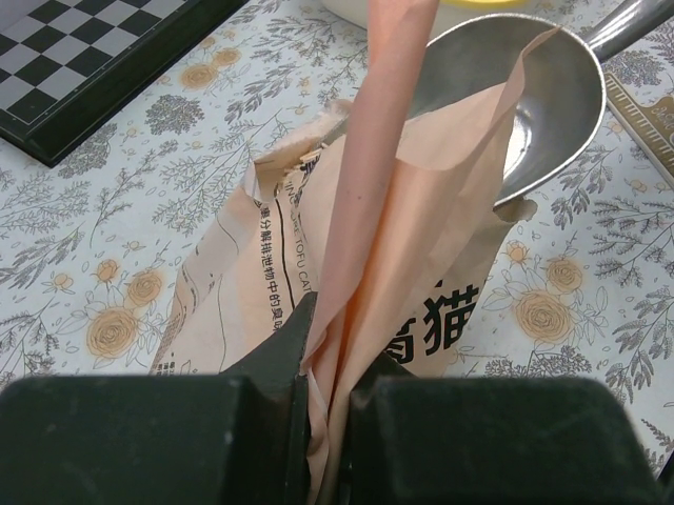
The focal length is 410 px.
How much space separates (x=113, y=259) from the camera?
0.345 metres

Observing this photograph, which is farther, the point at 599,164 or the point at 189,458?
the point at 599,164

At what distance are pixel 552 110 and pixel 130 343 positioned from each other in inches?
12.18

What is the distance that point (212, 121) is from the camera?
0.415m

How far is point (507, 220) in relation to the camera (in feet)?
0.518

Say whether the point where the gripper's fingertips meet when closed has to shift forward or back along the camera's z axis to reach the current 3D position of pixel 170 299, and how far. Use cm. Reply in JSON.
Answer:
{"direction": "forward", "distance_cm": 17.6}

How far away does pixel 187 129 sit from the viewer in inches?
16.17

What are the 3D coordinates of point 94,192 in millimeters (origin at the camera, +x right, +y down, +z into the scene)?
(-218, -60, 380)

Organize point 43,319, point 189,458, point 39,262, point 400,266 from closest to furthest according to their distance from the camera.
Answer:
point 189,458 < point 400,266 < point 43,319 < point 39,262

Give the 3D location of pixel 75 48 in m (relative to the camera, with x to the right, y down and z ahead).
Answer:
(-0.261, -0.214, 0.420)

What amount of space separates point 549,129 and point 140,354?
0.298 metres

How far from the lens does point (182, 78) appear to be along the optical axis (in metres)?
0.447

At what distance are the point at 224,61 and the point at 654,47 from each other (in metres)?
0.465

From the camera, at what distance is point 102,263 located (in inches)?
13.55

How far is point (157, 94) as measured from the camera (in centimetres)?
43.8

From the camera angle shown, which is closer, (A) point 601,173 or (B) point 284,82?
(A) point 601,173

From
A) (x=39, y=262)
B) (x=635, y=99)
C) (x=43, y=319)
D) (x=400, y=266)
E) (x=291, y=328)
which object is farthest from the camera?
(x=635, y=99)

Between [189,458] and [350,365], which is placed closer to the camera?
[189,458]

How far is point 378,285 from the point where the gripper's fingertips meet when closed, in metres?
0.075

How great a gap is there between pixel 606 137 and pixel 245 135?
1.123ft

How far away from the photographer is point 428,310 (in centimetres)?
15.8

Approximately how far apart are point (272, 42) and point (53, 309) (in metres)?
0.356

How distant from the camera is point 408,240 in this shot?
0.237 ft

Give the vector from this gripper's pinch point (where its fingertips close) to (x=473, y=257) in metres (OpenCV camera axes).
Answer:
(0.055, -0.018, 0.002)

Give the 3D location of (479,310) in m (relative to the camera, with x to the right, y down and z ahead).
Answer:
(0.114, 0.041, 0.311)

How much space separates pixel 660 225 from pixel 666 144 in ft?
0.277

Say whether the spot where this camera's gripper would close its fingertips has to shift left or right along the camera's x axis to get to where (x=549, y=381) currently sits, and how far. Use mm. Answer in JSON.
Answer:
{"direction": "right", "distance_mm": 20}
